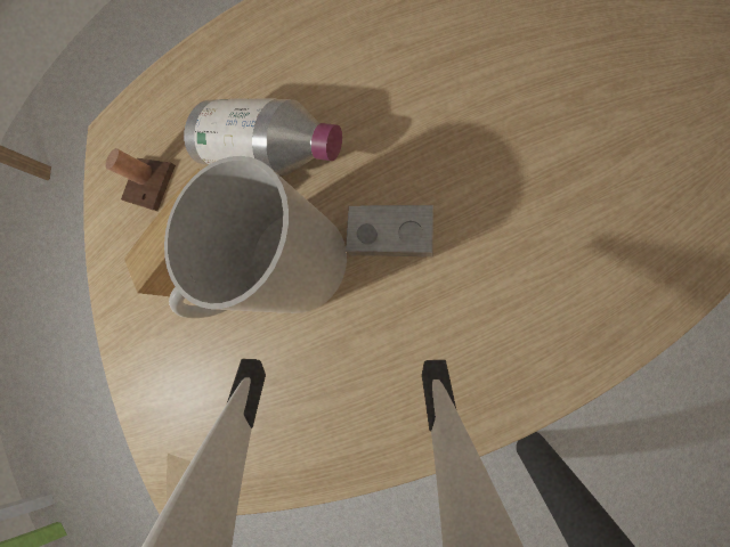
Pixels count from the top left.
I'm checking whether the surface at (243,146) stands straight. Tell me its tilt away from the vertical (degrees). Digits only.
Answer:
45
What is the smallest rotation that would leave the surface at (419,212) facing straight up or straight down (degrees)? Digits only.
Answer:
0
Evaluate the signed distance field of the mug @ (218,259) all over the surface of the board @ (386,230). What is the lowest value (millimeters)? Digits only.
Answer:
4
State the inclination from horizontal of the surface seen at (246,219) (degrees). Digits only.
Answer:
90
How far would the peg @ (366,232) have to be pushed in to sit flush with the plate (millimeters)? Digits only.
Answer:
7
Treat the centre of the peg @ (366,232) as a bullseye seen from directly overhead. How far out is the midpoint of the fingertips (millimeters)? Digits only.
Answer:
82
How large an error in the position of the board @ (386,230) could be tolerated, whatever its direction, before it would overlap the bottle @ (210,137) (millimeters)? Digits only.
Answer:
39
